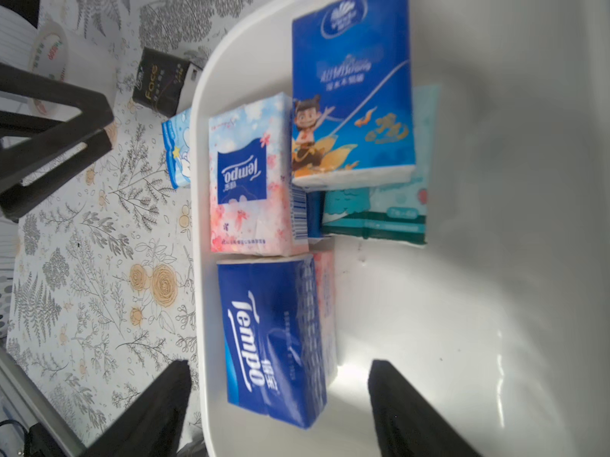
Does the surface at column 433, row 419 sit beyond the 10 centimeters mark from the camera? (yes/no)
No.
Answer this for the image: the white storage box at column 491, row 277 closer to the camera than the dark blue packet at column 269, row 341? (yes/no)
No.
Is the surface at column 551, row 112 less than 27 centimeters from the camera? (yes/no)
Yes.
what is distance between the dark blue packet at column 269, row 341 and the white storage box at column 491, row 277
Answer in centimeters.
Around 11.8 centimeters.
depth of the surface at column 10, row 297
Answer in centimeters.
Around 42.6 centimeters.
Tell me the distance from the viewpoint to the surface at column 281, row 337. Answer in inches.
Around 4.7 inches.
